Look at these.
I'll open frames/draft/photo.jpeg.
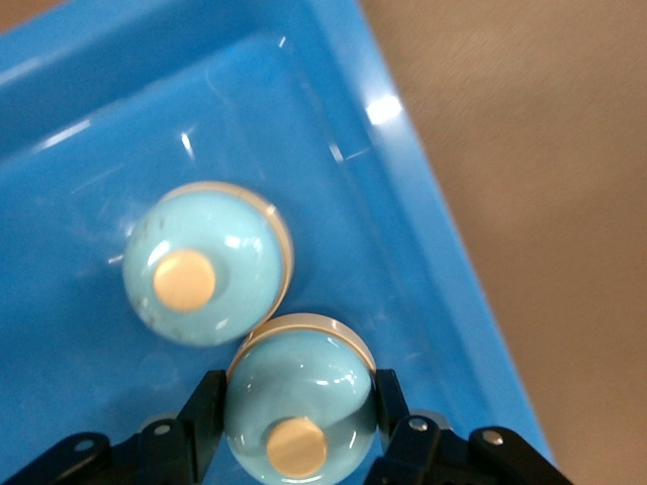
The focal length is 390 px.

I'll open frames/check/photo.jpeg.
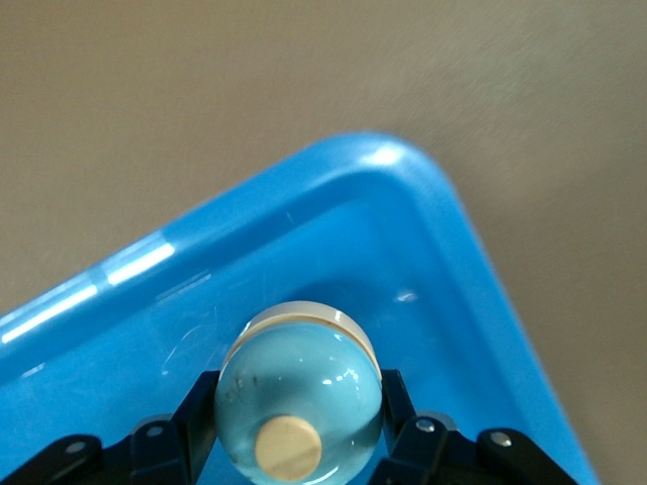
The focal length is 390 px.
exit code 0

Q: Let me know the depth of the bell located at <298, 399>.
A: Roughly 11.9 centimeters
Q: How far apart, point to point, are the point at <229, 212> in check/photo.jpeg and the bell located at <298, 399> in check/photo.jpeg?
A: Roughly 6.7 centimeters
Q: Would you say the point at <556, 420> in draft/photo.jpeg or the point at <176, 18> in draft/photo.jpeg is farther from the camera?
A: The point at <556, 420> in draft/photo.jpeg
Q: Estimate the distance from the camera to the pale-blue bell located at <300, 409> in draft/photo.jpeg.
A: Roughly 12.4 centimeters
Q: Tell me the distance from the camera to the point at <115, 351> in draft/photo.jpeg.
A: Roughly 17.2 centimeters
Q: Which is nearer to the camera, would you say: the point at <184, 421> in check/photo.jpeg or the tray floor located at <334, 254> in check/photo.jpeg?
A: The point at <184, 421> in check/photo.jpeg
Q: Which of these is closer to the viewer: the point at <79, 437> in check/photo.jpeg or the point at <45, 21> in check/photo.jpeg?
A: The point at <79, 437> in check/photo.jpeg
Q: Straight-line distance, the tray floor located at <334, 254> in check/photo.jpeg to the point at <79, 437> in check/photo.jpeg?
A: Roughly 10.7 centimeters
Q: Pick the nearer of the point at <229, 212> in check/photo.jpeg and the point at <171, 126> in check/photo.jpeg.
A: The point at <229, 212> in check/photo.jpeg
